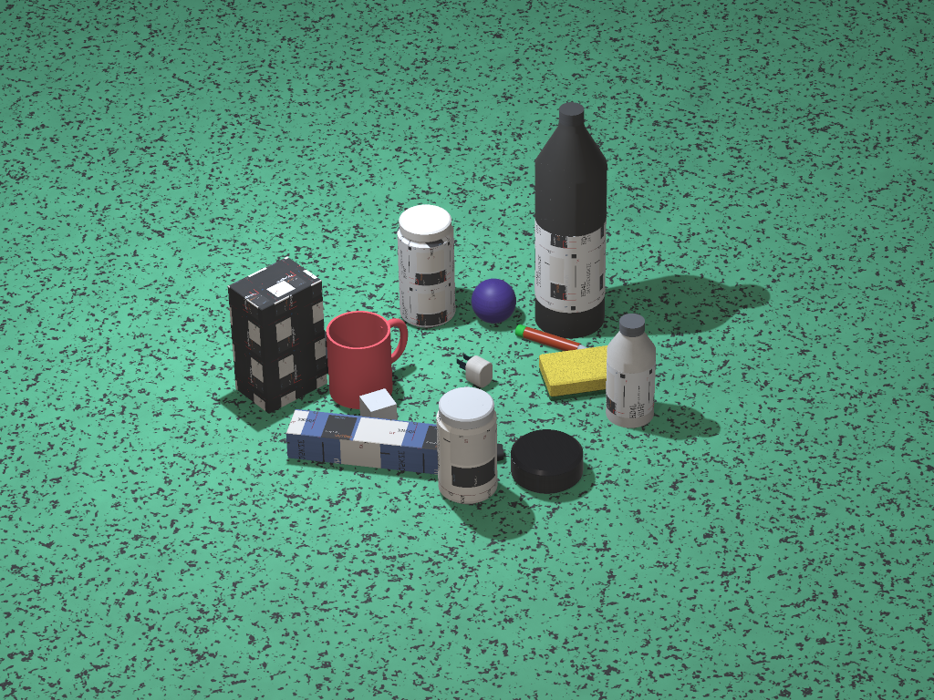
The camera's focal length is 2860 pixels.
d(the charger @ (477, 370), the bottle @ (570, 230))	0.2 m
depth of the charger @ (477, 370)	3.5 m
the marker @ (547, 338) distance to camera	3.6 m
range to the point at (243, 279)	3.4 m
